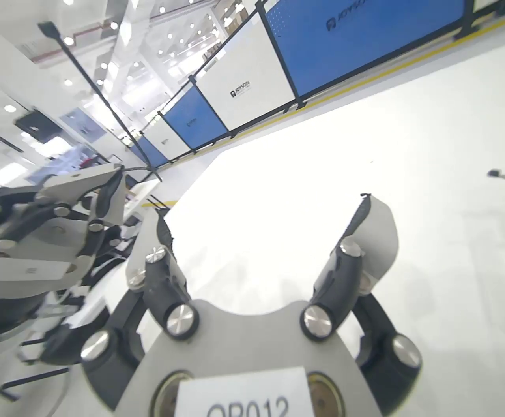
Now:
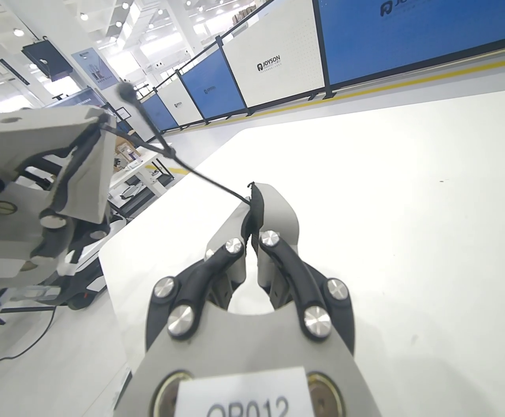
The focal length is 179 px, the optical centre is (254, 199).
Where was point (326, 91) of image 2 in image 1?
[298, 102]
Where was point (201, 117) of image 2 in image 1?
[188, 149]
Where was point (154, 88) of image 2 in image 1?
[141, 131]
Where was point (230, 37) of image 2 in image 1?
[203, 73]
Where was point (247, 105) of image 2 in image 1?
[229, 128]
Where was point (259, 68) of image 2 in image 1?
[233, 95]
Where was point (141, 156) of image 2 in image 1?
[135, 196]
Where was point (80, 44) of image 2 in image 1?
[66, 106]
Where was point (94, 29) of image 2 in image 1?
[78, 91]
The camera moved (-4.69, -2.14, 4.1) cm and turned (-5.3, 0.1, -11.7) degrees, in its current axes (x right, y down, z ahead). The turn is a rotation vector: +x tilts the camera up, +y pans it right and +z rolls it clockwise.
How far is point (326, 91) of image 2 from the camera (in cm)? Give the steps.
Match in image 1: (298, 102)
Lens distortion: small
Corrected for the turn = (298, 102) rotated by (5.3, -0.1, 11.7) degrees = (322, 91)
Disparity in x = 322 − 326 = -4 px, too small to triangulate
Depth by eye ≈ 217.9 cm
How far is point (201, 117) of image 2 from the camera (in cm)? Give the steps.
Match in image 1: (188, 149)
Lens distortion: small
Corrected for the turn = (188, 149) rotated by (5.3, -0.1, 11.7) degrees = (199, 118)
Disparity in x = 199 − 201 = -2 px, too small to triangulate
Depth by eye ≈ 380.0 cm
